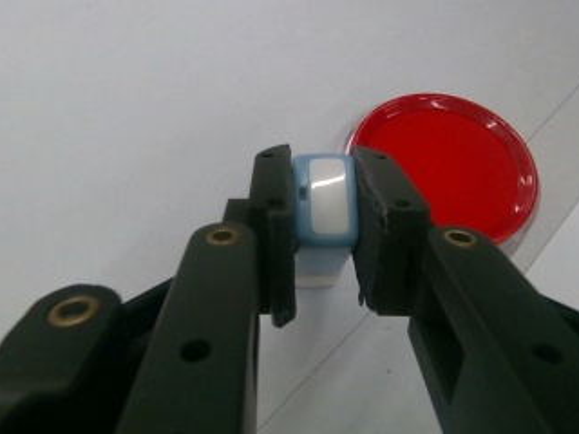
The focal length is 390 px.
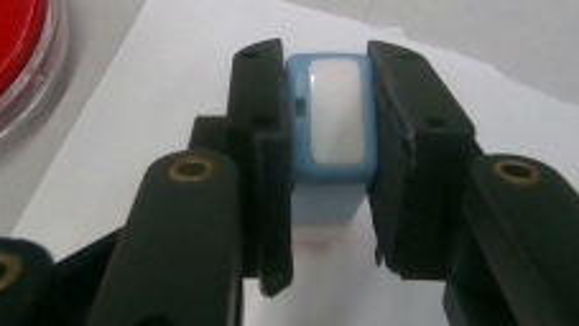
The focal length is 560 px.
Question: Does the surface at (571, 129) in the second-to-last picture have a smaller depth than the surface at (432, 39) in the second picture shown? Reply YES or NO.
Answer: NO

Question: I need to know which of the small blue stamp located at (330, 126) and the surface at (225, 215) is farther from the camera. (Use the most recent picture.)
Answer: small blue stamp located at (330, 126)

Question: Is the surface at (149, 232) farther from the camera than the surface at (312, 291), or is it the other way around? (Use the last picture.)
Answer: surface at (312, 291)

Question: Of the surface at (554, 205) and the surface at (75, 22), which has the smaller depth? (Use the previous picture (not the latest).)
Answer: surface at (554, 205)

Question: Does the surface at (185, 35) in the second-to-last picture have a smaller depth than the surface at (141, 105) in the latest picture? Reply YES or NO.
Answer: NO

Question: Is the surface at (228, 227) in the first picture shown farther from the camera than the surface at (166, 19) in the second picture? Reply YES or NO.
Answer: NO

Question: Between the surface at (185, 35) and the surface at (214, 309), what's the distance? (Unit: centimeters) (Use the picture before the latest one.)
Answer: 19.6

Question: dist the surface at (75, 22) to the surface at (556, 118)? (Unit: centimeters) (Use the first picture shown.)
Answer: 25.8

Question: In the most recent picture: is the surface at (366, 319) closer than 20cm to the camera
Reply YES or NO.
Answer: YES

